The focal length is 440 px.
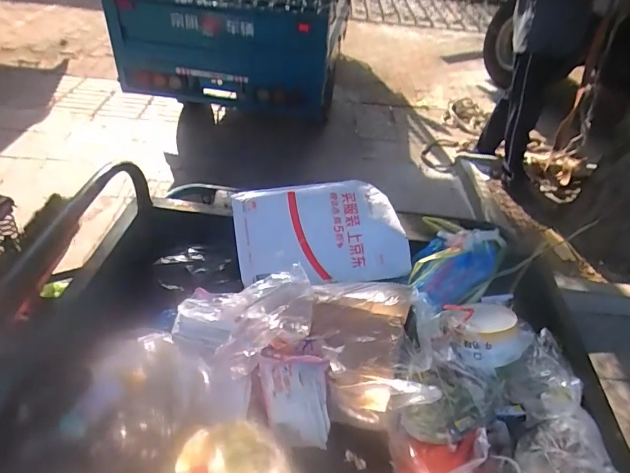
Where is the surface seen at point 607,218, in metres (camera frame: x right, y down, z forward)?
(1.356, -0.082, 2.018)

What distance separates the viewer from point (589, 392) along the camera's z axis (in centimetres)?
81.8

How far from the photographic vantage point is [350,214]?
43.80 inches

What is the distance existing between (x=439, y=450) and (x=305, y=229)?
56.6 cm

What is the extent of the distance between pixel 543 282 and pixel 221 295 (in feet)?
2.430

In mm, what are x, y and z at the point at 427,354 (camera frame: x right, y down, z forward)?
(227, 239, 883)

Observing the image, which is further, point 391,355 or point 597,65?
point 597,65

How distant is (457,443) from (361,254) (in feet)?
1.579

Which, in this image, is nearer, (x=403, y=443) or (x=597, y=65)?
(x=403, y=443)

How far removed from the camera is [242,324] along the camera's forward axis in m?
0.934

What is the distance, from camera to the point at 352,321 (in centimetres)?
89.9

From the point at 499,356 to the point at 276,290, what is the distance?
0.469m

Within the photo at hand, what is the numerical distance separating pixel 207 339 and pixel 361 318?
0.338 metres

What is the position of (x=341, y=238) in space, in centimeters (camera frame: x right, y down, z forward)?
(6.8, 0.5, 110.8)

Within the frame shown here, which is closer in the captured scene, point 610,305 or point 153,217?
point 153,217

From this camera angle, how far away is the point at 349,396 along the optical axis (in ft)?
2.695

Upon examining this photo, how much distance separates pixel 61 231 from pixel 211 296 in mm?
327

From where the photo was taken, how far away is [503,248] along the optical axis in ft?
3.550

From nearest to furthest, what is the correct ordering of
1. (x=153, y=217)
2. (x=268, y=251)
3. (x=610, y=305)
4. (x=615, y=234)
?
(x=268, y=251)
(x=153, y=217)
(x=610, y=305)
(x=615, y=234)

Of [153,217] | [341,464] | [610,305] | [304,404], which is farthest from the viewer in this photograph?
[610,305]

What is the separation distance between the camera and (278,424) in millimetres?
864

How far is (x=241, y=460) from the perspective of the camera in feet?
2.697

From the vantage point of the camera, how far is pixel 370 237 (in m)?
1.109
